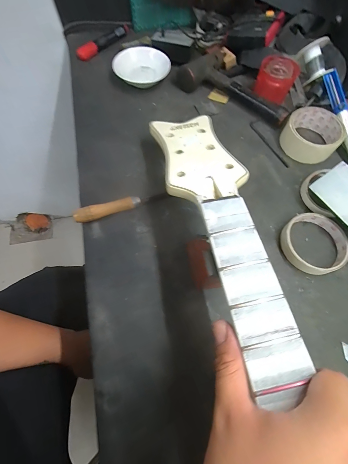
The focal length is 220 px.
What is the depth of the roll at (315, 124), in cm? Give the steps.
Edge pixels: (279, 135), (345, 135)
Actual size ~ 10.9 cm
Size in the image = 345 - 279 = 66 px
Depth = focal length * actual size / size in the image = 220 * 10.9 / 66 = 36.3 cm
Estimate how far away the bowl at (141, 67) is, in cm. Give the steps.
Edge pixels: (111, 67), (171, 67)
Actual size ~ 11.5 cm
Size in the image = 171 - 111 = 60 px
Depth = focal length * actual size / size in the image = 220 * 11.5 / 60 = 42.2 cm
